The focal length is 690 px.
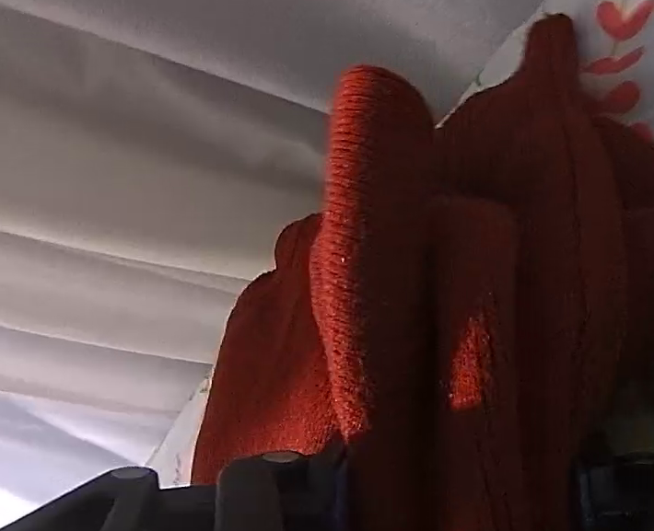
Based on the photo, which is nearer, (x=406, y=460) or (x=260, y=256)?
(x=406, y=460)

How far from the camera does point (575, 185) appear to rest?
4.66 inches

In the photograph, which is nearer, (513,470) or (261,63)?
(513,470)

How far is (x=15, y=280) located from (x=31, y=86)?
20.9 centimetres

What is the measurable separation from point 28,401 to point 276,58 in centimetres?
65.5

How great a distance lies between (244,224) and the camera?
421 millimetres

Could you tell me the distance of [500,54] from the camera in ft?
1.035

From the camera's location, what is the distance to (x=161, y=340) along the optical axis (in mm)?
588

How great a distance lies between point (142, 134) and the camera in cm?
38.7

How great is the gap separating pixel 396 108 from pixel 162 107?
28.8 centimetres

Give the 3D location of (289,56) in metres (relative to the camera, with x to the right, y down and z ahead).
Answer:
(-0.021, -0.105, 0.336)

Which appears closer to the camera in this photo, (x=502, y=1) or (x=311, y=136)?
(x=502, y=1)

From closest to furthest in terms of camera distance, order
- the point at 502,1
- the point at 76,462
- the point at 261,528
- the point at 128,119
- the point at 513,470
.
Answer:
the point at 261,528
the point at 513,470
the point at 502,1
the point at 128,119
the point at 76,462

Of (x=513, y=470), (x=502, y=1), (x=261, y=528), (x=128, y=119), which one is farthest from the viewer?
(x=128, y=119)

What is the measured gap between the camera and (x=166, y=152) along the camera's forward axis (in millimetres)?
395

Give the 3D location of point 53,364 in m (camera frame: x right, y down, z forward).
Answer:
(-0.295, 0.103, 0.689)

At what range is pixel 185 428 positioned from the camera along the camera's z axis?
28.18 inches

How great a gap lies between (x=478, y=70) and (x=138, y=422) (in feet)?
2.074

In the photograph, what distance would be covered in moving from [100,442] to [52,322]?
371 mm

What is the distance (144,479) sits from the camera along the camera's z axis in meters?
0.092

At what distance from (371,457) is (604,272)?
49 millimetres

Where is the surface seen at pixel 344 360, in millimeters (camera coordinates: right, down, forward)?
(3, 15, 107)

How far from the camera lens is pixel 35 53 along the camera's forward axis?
13.29 inches
